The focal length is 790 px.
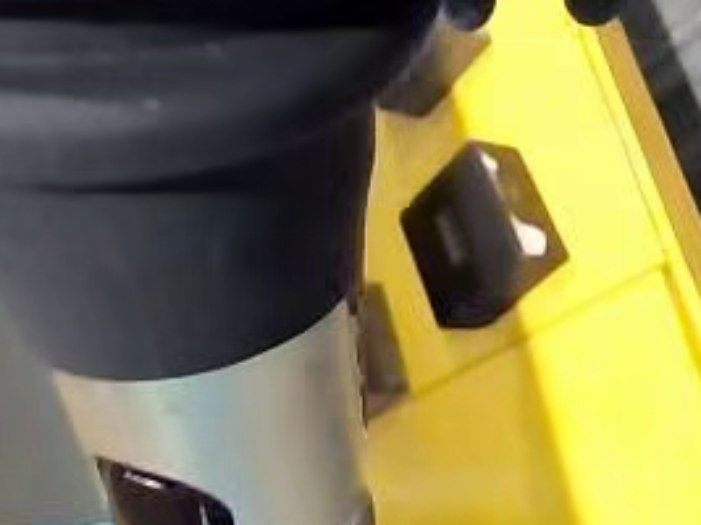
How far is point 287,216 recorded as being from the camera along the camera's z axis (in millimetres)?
71

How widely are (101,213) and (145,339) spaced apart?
0.01 m

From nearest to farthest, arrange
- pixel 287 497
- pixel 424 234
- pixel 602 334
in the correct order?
pixel 287 497, pixel 602 334, pixel 424 234

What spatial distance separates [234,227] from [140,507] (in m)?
0.04

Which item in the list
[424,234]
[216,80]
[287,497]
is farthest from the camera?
[424,234]

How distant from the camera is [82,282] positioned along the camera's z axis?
0.07 meters

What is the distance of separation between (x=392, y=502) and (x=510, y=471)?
15.5 cm

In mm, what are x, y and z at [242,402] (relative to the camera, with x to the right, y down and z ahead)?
(-10, 13, 80)

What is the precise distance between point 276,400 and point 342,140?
27 mm

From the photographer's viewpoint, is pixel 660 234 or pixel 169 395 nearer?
pixel 169 395

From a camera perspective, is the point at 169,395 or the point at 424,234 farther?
the point at 424,234

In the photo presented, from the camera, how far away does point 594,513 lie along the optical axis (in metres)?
0.53

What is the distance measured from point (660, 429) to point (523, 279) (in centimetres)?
14.7

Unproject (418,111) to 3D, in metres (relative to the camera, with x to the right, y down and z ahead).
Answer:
(0.063, -0.138, 0.712)

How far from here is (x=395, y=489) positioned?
0.71m

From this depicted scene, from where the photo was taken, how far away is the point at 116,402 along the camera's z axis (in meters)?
0.08

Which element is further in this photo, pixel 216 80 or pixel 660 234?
pixel 660 234

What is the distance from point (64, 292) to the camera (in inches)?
2.89

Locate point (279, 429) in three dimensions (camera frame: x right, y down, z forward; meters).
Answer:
(-0.007, 0.017, 0.084)

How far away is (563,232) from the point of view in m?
0.57

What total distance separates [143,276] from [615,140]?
0.53 m

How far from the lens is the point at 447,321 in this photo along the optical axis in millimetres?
655

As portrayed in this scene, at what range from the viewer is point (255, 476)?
0.09 m
